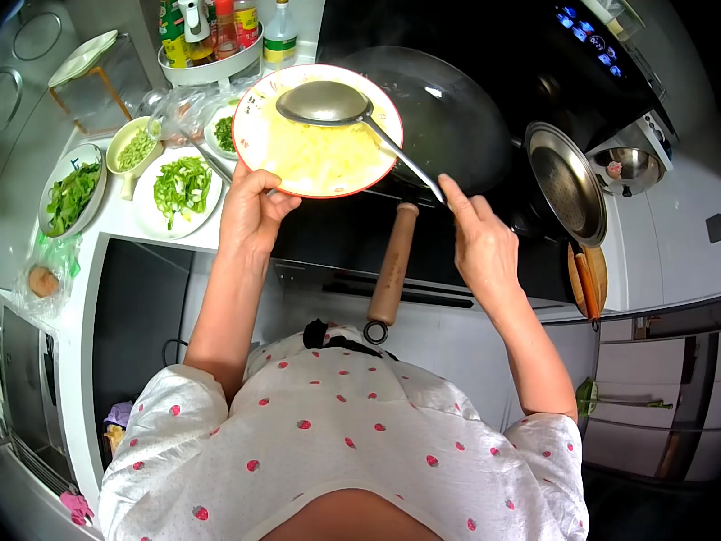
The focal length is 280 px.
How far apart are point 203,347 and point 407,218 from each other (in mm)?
279

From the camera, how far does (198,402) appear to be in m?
0.180

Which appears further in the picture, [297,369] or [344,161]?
[344,161]

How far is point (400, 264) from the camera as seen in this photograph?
0.314m

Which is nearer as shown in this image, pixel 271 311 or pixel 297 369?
pixel 297 369

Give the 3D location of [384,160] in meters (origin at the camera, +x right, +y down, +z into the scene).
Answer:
(0.029, -0.129, 0.309)

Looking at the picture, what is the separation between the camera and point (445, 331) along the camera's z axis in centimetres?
138.7

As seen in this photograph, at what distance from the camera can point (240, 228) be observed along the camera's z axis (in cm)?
24.3

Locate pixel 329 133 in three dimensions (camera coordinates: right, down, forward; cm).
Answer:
(-3.3, -14.8, 27.3)

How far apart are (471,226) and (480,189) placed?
226mm

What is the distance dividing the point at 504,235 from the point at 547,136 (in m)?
0.515

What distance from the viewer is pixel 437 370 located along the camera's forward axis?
52.05 inches

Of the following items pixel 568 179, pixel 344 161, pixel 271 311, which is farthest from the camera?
pixel 271 311

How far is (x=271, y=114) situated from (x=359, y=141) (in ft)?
0.392

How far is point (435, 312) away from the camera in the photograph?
4.629 feet

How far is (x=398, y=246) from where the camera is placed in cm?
32.0

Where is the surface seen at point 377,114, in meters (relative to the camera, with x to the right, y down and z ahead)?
(0.024, -0.206, 0.325)

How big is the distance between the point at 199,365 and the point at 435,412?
0.238 meters

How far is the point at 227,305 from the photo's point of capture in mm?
253

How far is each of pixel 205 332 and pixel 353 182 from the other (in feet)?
0.745

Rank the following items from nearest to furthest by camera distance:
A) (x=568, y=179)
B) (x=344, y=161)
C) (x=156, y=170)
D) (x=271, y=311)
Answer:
(x=344, y=161), (x=156, y=170), (x=568, y=179), (x=271, y=311)

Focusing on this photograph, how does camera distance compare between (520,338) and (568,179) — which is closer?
(520,338)

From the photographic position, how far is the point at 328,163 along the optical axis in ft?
0.943
